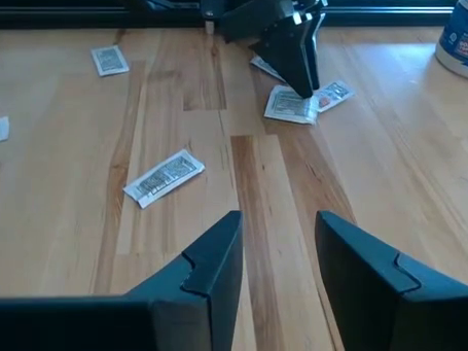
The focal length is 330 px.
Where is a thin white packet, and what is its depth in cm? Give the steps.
Location: (290, 108)
Edge pixels: (269, 100), (317, 110)
Size in pixels = sqrt((317 - 269)^2 + (110 - 100)^2) = 49 px
Actual size: about 5.1 cm
Depth = focal length * actual size / size in pixels = 330 * 5.1 / 49 = 34.3 cm
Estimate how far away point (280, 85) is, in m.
0.367
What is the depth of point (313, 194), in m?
0.271
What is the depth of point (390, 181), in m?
0.284
